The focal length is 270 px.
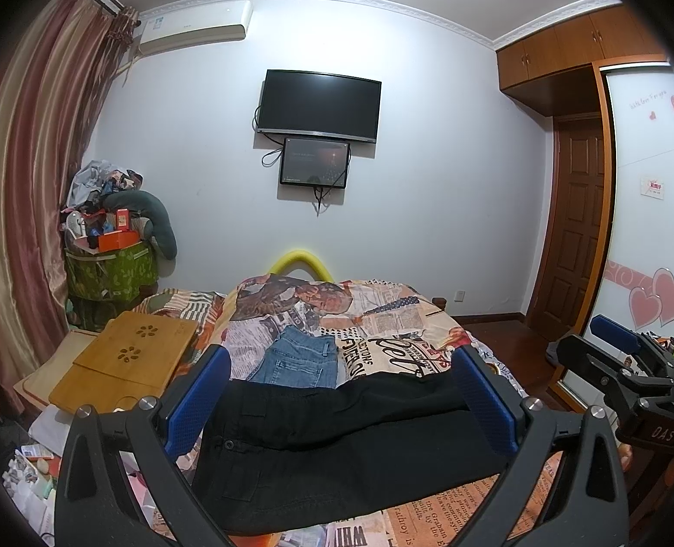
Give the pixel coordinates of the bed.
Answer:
[426, 515]

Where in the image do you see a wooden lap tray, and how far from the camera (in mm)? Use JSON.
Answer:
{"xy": [127, 360], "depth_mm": 528}

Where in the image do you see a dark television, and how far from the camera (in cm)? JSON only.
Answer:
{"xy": [318, 106], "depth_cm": 135.7}

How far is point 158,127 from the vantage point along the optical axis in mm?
1274

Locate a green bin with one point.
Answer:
[110, 269]

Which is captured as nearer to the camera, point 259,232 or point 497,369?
point 497,369

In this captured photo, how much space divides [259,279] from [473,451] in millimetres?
858

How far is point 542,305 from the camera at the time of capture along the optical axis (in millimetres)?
1863

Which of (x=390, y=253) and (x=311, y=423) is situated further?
(x=390, y=253)

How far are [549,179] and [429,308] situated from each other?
6.903 ft

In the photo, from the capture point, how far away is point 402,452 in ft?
1.053

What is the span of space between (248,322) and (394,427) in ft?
1.777

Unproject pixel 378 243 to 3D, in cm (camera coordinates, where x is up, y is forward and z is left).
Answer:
(20.0, 174.5, -27.8)

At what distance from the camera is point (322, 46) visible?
127.4cm

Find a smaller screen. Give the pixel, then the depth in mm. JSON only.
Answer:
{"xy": [315, 162], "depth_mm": 1456}

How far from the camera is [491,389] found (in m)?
0.075

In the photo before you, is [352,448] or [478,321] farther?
[478,321]

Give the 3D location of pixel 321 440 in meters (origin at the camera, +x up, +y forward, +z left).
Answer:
(-0.278, 0.380, 0.027)

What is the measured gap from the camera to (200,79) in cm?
122.6

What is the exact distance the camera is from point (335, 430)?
391mm

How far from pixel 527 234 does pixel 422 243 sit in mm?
1123

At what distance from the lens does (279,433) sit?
39.5 centimetres

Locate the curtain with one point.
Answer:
(33,165)
